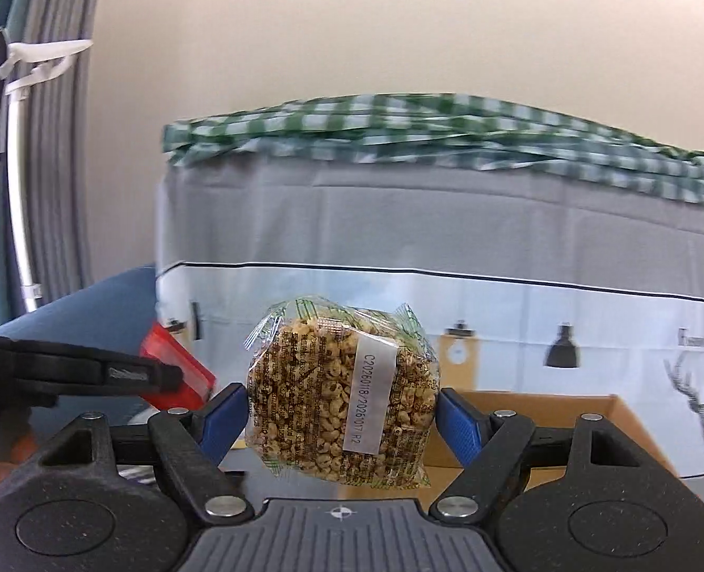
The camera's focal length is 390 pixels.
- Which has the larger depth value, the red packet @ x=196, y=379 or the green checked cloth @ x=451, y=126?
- the green checked cloth
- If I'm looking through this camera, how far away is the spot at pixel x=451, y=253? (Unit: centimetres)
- 57.8 cm
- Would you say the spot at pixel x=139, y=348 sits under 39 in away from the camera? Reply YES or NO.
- YES
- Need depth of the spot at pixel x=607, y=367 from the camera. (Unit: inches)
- 20.1 in
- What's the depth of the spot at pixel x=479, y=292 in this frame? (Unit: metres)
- 0.569 m
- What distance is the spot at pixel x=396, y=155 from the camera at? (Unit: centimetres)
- 57.0 cm
